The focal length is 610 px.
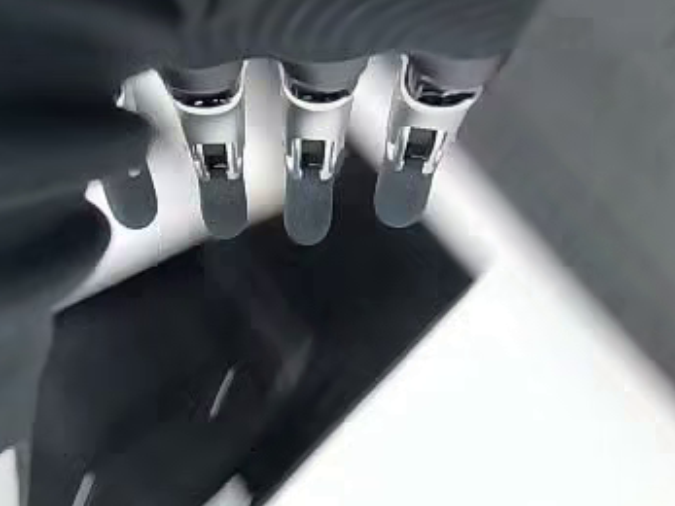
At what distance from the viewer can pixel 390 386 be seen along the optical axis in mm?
349

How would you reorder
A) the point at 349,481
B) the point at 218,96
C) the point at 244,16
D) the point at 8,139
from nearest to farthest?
the point at 8,139
the point at 244,16
the point at 218,96
the point at 349,481

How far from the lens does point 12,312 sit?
0.058 meters

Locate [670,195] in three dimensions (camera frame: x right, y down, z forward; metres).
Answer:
(0.316, -0.053, 0.649)

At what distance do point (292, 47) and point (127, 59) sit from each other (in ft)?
0.082

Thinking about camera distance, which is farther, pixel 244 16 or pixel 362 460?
pixel 362 460

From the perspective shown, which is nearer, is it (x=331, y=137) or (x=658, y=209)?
(x=331, y=137)

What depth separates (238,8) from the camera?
0.232 ft

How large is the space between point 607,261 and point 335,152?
23.30 inches

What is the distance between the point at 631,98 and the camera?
2.068 feet

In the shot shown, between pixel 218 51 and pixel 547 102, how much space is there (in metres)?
0.637

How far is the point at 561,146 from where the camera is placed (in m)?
0.672

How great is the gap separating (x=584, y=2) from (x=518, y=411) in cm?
40.6

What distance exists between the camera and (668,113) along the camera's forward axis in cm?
62.2

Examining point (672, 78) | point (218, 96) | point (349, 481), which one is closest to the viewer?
point (218, 96)

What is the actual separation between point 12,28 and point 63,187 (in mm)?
16

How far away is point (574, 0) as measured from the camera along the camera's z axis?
0.619 m

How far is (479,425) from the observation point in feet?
1.227

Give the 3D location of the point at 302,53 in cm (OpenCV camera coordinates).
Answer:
(-0.5, -2.6, 8.3)

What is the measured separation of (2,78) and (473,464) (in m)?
0.349

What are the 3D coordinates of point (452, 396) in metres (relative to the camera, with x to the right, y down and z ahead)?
(0.067, 0.086, 0.374)

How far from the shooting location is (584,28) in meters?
0.625

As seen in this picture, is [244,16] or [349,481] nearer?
[244,16]
